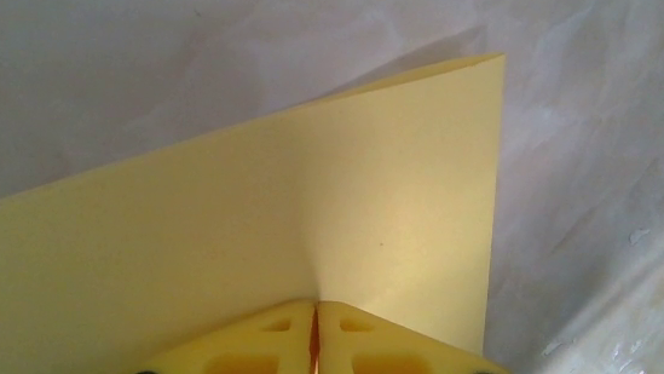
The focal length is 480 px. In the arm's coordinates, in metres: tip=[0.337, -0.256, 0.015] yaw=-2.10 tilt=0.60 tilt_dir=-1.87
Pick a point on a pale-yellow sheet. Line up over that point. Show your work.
Pale-yellow sheet: pixel (234, 220)
Going straight down, the gripper lands at: (313, 323)
Error right in the picture ≈ -0.016 m
Error up in the picture ≈ 0.028 m
Picture right, in the arm's axes = (cos(yaw), sin(yaw)) = (cos(-2.10), sin(-2.10)) = (-0.505, -0.863)
Picture up, in the arm's axes = (-sin(yaw), cos(yaw)) = (0.863, -0.505)
Move = error right × picture right + error up × picture up = -0.016 × (-0.505, -0.863) + 0.028 × (0.863, -0.505) = (0.032, 0.000) m
Goal = tip + move = (0.337, -0.256) + (0.032, 0.000) = (0.369, -0.256) m
Distance to move = √(0.032² + 0.000²) = 0.032 m
Lined up to begin with (within 0.02 m)? 0.032 ≥ 0.02, so no
